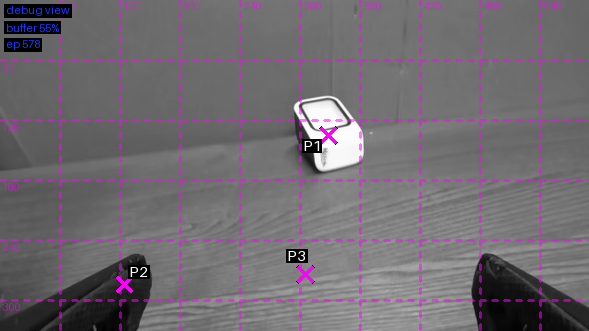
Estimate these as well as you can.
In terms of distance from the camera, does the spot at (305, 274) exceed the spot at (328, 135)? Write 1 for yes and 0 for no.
0
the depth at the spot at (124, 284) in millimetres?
82 mm
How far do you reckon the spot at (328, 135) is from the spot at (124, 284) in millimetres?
414 mm
